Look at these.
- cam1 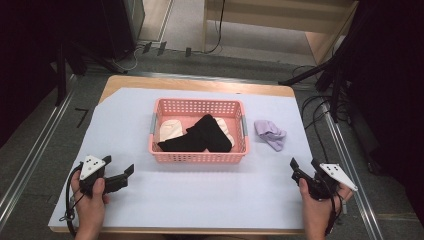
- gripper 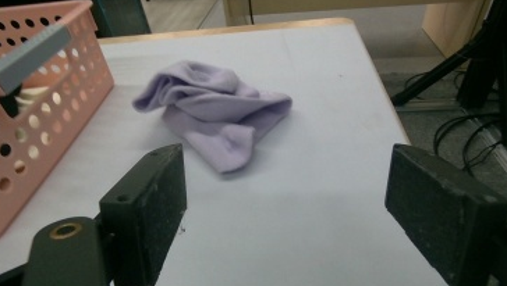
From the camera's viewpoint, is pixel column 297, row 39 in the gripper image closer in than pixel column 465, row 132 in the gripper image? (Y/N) Y
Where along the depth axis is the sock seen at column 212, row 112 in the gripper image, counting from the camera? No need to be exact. 21 cm
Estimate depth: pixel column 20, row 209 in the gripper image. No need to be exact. 20 cm
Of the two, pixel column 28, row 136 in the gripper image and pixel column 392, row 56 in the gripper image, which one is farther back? Pixel column 392, row 56 in the gripper image
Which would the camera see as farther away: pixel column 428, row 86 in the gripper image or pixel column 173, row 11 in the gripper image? Pixel column 173, row 11 in the gripper image
